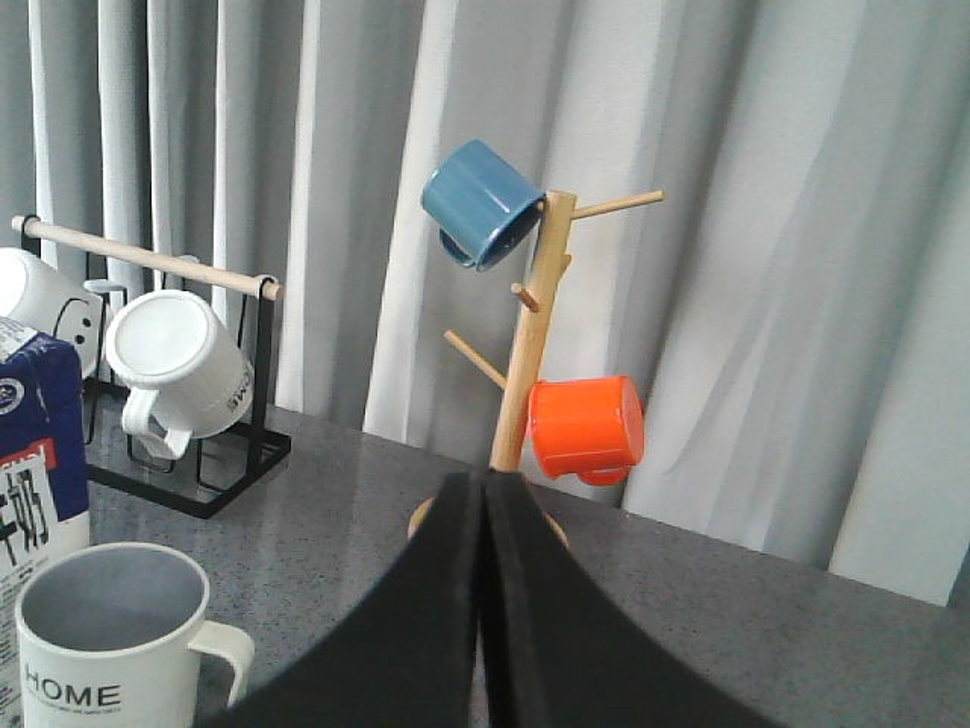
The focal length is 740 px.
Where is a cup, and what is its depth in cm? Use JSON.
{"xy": [482, 205], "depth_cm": 51.7}
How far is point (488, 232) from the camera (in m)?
0.516
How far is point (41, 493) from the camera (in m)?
0.361
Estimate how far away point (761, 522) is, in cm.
67.3
